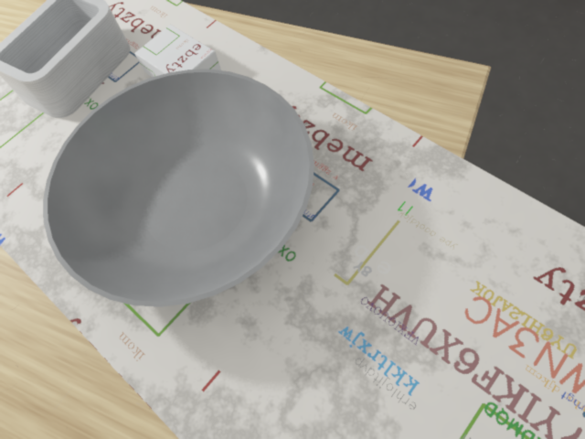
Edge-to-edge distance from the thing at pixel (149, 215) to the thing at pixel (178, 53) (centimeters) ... 2.0
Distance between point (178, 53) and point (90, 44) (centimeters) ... 7.2
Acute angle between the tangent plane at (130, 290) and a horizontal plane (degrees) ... 56
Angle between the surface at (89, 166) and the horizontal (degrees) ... 52
